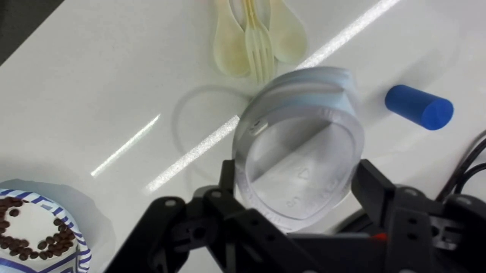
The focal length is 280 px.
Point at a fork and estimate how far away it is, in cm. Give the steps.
Position in the image: (259, 50)
Opposite edges: (245, 43), (269, 38)
Apparent size = √((269 - 245)² + (43 - 38)²) = 25 px
Actual size ≈ 2.2 cm
Depth = focal length × actual size / apparent size = 280 × 2.2 / 25 = 24.6 cm
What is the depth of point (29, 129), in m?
0.28
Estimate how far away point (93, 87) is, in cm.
26.9
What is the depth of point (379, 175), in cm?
13.9
